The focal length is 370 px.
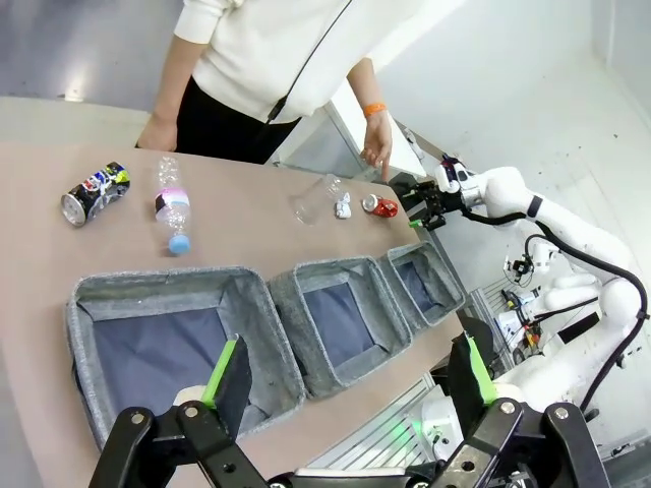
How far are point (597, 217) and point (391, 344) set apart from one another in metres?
3.094

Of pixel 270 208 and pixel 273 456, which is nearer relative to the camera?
pixel 273 456

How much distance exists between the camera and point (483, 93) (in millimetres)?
2976

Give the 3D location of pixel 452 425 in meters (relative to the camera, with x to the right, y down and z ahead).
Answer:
(0.350, 0.505, 0.937)

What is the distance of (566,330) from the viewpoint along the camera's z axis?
94.68 inches

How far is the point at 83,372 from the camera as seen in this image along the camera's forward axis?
0.977ft

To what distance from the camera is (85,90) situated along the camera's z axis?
1621 millimetres

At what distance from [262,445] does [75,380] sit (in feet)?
0.930

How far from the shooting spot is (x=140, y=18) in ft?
5.040

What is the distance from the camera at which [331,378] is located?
1.839ft

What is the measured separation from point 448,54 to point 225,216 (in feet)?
7.981

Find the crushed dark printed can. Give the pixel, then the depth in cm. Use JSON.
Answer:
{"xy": [94, 193], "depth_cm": 44.1}

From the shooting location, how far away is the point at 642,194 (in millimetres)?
2454

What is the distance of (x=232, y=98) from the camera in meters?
0.751

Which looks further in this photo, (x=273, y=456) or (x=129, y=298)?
(x=273, y=456)

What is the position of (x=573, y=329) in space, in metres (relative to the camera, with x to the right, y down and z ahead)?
(1.879, 0.624, 2.375)

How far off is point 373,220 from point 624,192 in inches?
117.78

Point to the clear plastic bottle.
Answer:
[171, 208]

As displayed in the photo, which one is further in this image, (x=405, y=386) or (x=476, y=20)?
(x=476, y=20)
